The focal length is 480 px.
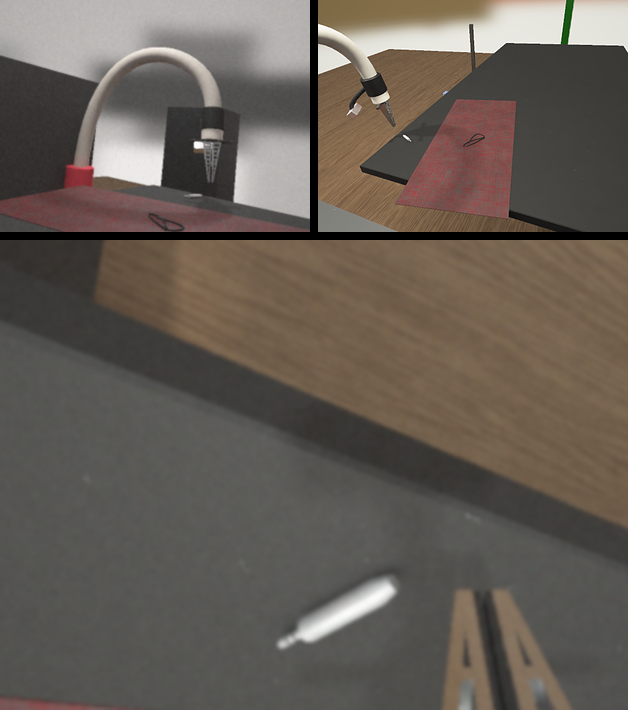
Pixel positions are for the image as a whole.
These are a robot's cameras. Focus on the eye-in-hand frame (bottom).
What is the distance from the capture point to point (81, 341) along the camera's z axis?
0.13m

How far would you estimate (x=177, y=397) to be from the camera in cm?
13.3

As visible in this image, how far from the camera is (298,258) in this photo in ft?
3.15

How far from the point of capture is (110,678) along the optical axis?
0.733ft

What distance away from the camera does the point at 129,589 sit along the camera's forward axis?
185 mm

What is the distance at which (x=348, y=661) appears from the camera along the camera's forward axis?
7.94 inches
